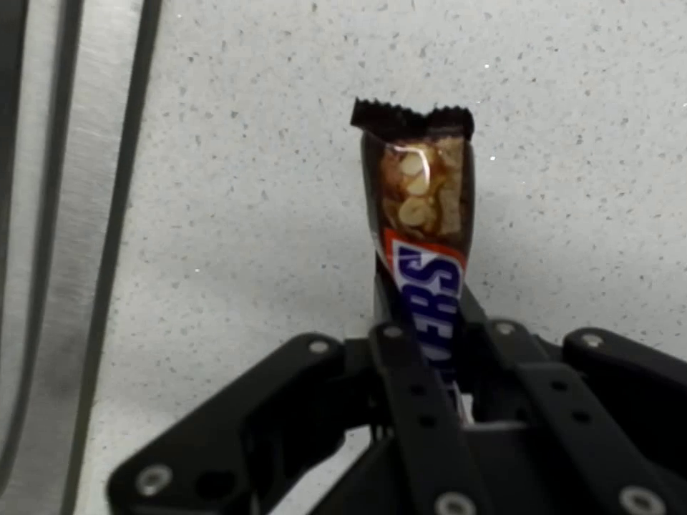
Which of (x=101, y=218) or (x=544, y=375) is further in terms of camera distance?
(x=101, y=218)

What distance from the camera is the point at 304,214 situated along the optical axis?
239mm

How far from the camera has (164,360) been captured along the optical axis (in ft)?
0.86

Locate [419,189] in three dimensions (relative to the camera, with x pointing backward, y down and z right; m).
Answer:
(-0.141, -0.018, 0.020)

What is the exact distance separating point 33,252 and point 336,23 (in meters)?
0.17

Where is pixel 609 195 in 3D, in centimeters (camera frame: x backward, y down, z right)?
(-24.6, -2.9, 12.3)

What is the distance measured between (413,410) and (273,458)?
0.108ft

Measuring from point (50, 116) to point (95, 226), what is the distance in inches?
1.95

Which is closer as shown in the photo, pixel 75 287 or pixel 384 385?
pixel 384 385

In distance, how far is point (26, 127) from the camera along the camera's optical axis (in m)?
0.22

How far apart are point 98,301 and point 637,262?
26.1 cm

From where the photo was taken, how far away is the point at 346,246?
0.25 m

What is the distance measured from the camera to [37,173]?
223mm

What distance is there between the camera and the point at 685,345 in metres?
0.28

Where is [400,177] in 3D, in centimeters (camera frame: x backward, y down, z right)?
(-14.1, -2.1, 1.5)

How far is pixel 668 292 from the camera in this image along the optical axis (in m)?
0.27

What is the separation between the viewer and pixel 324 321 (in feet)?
0.85

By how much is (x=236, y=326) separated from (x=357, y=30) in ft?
0.48

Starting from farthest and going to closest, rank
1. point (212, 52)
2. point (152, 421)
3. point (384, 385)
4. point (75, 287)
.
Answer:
point (152, 421) > point (75, 287) > point (212, 52) > point (384, 385)

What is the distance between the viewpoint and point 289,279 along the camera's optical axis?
0.25 m

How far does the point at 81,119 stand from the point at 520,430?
0.20 meters

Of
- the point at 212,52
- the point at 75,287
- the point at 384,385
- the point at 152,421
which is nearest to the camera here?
the point at 384,385

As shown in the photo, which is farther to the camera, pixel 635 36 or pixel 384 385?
pixel 635 36
